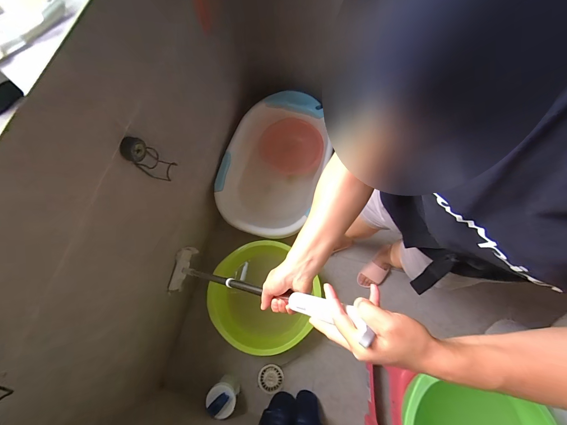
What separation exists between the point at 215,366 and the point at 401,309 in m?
0.896

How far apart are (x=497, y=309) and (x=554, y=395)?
1.102 m

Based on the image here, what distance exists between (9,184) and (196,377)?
1.018 m

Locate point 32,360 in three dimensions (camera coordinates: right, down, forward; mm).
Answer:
(-491, 290, 487)

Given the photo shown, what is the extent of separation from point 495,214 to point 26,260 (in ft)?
2.305

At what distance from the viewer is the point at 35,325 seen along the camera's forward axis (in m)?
0.481

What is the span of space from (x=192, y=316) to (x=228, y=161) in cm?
76.7

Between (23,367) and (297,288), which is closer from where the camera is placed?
(297,288)

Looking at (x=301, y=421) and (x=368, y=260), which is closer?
(x=301, y=421)

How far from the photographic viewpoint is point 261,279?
43.95 inches

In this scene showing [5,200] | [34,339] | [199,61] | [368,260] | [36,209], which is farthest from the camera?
[368,260]

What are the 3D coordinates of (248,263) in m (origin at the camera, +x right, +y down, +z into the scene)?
(-0.156, 0.226, 1.114)

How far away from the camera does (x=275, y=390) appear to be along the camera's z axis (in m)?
1.071

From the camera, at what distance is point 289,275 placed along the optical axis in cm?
39.0

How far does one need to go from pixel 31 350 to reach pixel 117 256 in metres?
0.255

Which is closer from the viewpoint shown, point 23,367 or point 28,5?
point 28,5

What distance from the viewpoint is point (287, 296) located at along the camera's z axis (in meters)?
0.409

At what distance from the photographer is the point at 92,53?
0.673m

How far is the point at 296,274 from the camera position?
0.388m

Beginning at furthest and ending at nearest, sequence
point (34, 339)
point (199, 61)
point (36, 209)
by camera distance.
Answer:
1. point (199, 61)
2. point (34, 339)
3. point (36, 209)

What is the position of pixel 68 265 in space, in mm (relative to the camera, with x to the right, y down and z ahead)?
(-459, 113, 533)

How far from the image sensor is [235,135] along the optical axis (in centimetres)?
125.3

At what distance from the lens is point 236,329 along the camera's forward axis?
3.158ft
